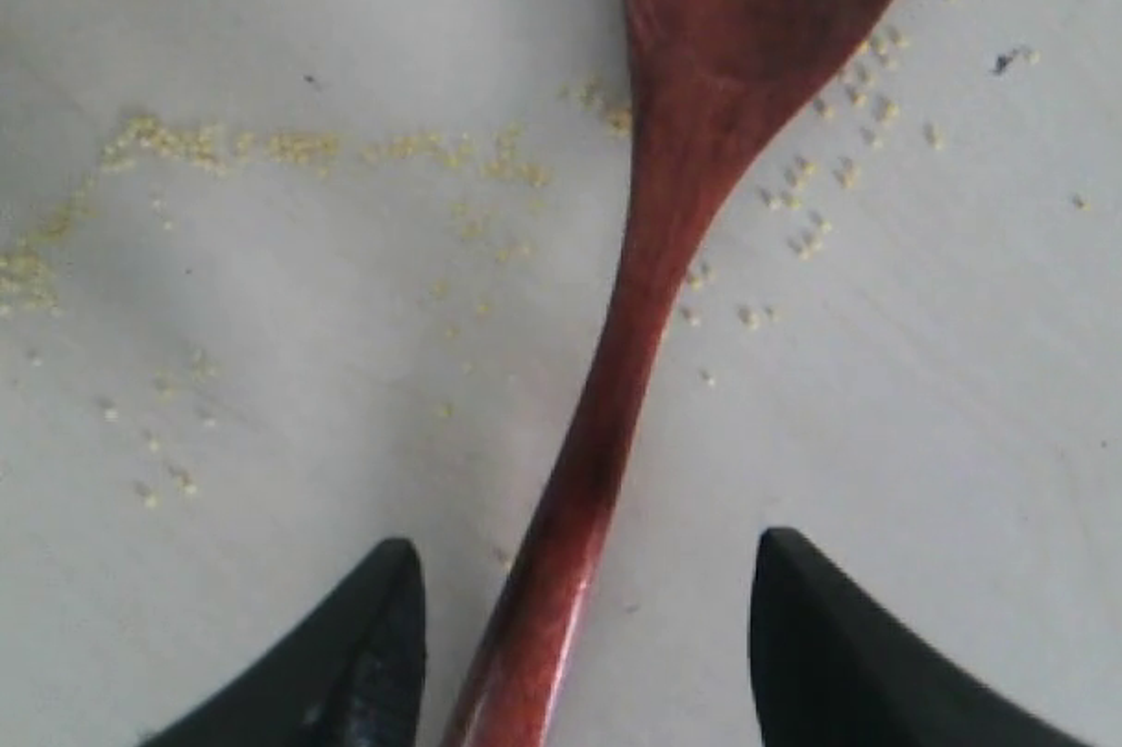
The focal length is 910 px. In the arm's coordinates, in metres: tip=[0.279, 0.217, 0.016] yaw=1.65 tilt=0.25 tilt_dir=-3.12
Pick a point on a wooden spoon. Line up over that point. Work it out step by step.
Wooden spoon: at (638, 304)
Going straight down, the gripper lands at: (579, 555)
Gap right in the image ≈ 0.008 m
Gap up in the image ≈ 0.038 m
Image right, in the arm's axes = (cos(yaw), sin(yaw)) = (cos(1.65), sin(1.65)) = (-0.079, 0.997)
Image up, in the arm's axes = (-sin(yaw), cos(yaw)) = (-0.997, -0.079)
Move = gap right * image right + gap up * image up = 0.008 * (-0.079, 0.997) + 0.038 * (-0.997, -0.079) = (-0.039, 0.005) m
Target = tip + move = (0.279, 0.217) + (-0.039, 0.005) = (0.240, 0.222) m
Length of the move = sqrt((-0.039)^2 + 0.005^2) = 0.039 m
Lined up before the move (within 0.02 m)? 0.039 >= 0.02, so no
